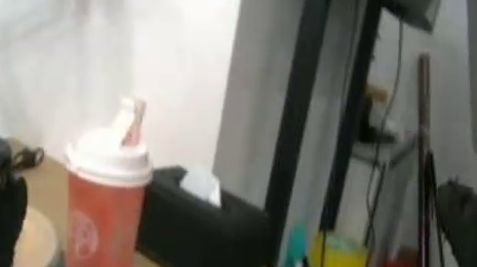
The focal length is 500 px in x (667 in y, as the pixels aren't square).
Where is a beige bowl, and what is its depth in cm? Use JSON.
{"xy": [36, 250], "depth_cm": 63.2}
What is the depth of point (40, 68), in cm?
115.1
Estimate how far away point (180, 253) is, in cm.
77.4
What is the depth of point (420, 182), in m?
2.61
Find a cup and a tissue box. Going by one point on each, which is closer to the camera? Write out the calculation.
Cup: pixel (108, 171), depth ≈ 46.6 cm
Tissue box: pixel (213, 248), depth ≈ 73.7 cm
Comparison: 46.6 < 73.7
Closer to the camera: cup
